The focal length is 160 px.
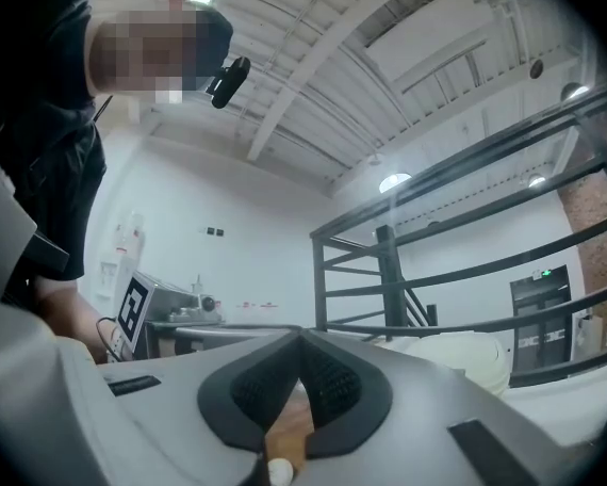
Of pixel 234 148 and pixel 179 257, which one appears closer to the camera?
pixel 179 257

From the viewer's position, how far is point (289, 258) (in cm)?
275.1

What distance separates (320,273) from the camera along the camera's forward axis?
1060mm

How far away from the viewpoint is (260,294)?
2282 millimetres

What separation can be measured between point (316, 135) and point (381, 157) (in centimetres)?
131.8

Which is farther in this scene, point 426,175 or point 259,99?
point 259,99

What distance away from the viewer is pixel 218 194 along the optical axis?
2471 mm

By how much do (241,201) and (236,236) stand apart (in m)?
0.645

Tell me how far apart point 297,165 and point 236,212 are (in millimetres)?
1883

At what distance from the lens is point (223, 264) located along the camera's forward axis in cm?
216.0

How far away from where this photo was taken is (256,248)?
250.5 centimetres

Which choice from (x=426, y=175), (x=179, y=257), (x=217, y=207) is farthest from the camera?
(x=217, y=207)

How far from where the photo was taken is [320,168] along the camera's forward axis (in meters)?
3.617

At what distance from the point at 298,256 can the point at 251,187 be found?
1554mm

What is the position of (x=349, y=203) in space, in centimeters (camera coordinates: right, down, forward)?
(126.8, -109.8, 427.0)

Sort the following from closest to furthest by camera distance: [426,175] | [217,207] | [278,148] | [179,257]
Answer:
1. [426,175]
2. [179,257]
3. [217,207]
4. [278,148]

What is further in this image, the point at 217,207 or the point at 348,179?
the point at 348,179

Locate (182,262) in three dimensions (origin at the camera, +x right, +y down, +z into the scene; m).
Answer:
(-1.642, 0.260, 1.876)

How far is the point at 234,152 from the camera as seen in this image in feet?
9.205

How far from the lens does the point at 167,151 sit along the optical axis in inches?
85.11

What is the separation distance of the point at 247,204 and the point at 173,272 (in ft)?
5.241

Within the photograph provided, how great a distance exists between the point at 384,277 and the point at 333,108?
2704 mm

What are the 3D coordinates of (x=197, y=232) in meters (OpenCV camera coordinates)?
(-1.549, -0.155, 2.107)
